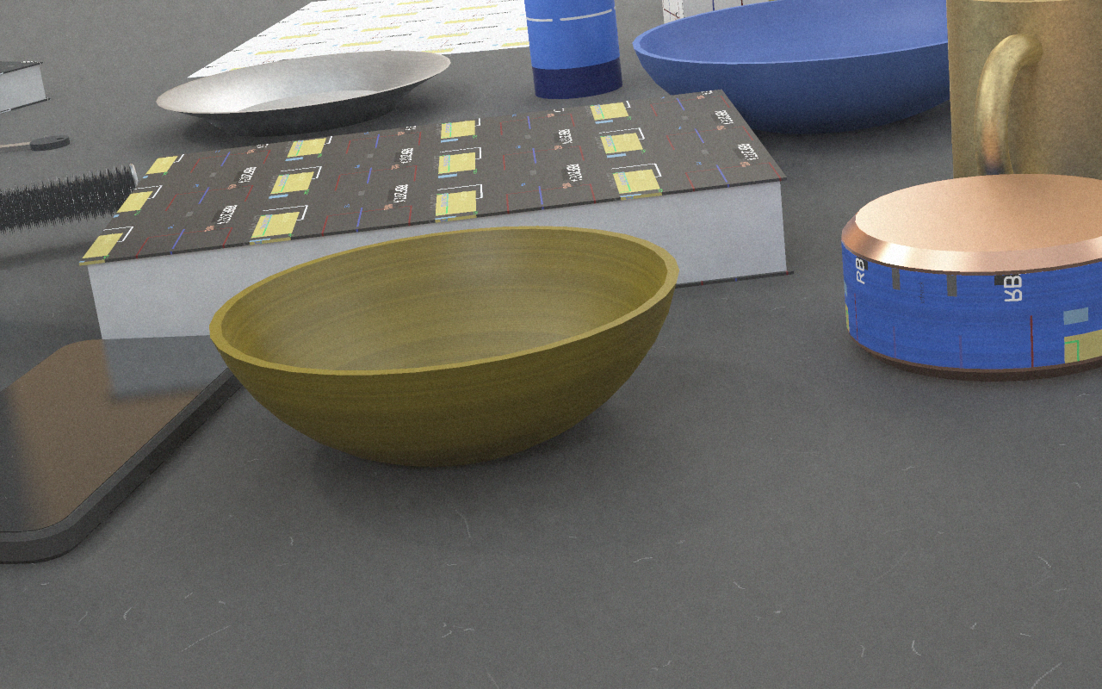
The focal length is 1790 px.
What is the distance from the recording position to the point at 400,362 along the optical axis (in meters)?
0.503

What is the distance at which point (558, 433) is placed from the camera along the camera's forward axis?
0.446 meters

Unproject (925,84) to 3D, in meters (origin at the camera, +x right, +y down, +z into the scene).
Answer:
(0.149, -0.103, 0.709)

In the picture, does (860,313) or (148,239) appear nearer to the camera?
(860,313)

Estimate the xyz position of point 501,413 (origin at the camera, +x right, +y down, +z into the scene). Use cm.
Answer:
(-1.2, 1.6, 41.7)

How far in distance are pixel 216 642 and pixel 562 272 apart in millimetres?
173

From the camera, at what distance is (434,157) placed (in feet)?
2.108

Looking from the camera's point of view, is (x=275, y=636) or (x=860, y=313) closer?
(x=275, y=636)

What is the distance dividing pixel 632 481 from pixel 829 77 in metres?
0.316

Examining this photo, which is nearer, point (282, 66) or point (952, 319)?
point (952, 319)

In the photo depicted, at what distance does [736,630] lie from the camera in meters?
0.351

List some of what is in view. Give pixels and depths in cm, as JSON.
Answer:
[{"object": "can", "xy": [979, 277], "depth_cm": 44.8}, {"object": "phone", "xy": [96, 433], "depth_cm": 47.6}]

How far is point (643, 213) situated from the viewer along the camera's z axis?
560 mm

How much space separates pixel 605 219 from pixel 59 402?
17.5cm

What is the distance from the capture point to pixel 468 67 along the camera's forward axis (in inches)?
39.44

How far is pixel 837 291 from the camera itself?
0.546 meters

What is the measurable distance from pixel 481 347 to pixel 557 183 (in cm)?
9.7

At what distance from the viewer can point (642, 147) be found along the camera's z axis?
2.031 feet
